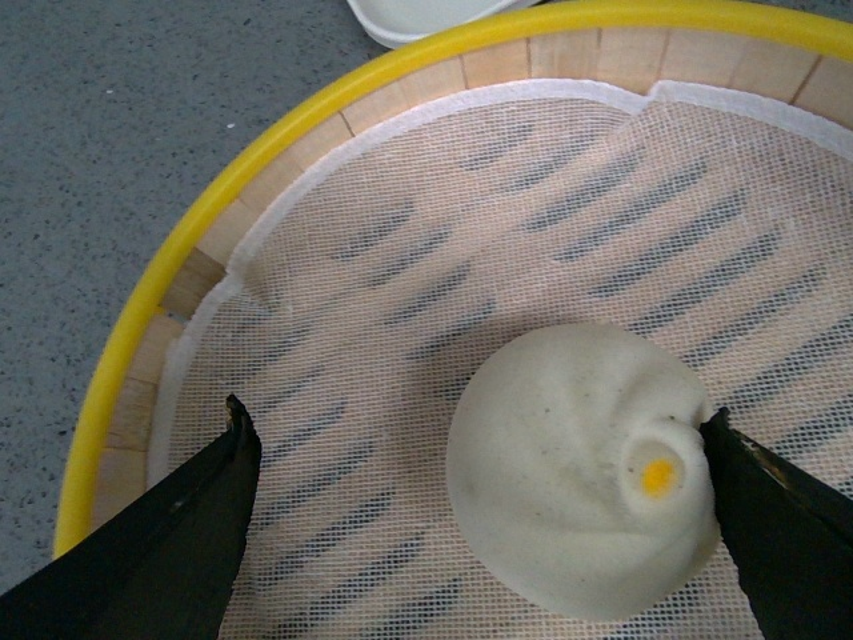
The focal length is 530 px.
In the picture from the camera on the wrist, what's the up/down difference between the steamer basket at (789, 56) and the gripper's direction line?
6.3 centimeters up
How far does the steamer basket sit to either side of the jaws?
7.3 centimeters right
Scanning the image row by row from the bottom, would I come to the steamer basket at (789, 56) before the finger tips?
no
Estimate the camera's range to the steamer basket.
11.8 centimeters
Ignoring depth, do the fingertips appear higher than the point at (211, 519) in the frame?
yes
